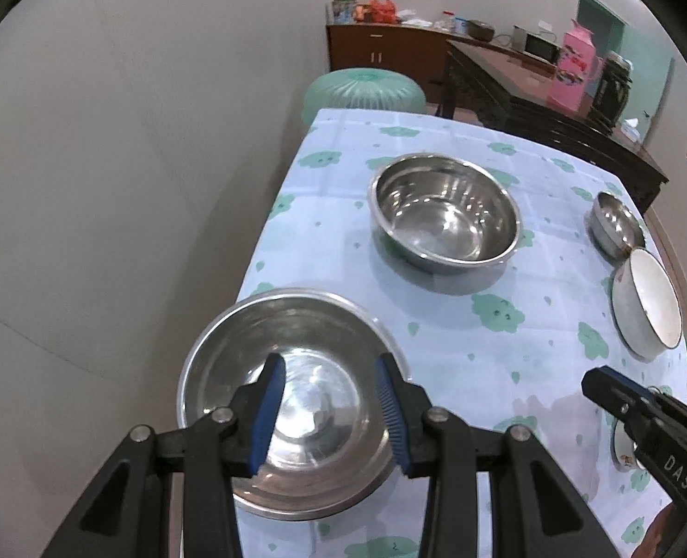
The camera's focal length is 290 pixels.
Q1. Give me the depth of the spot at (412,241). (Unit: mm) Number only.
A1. 318

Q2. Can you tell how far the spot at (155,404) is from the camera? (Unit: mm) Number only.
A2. 429

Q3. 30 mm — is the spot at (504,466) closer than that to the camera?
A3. No

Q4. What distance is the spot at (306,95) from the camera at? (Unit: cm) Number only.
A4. 103.4

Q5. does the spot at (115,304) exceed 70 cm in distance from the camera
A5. No

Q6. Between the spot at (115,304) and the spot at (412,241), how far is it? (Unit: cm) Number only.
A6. 45.2

